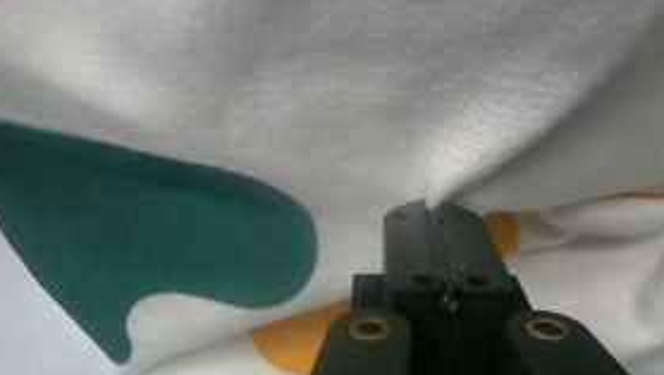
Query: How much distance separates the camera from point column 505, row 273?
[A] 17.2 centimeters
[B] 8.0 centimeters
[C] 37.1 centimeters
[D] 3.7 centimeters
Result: [B]
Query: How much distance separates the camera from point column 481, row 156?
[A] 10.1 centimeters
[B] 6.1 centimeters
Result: [A]
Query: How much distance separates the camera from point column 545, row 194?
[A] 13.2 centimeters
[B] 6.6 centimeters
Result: [A]
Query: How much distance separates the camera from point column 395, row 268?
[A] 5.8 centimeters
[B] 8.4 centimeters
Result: [B]
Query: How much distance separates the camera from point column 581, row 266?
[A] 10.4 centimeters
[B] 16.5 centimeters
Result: [B]
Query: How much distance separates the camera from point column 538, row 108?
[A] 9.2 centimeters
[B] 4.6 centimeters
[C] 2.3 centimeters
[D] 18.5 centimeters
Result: [A]
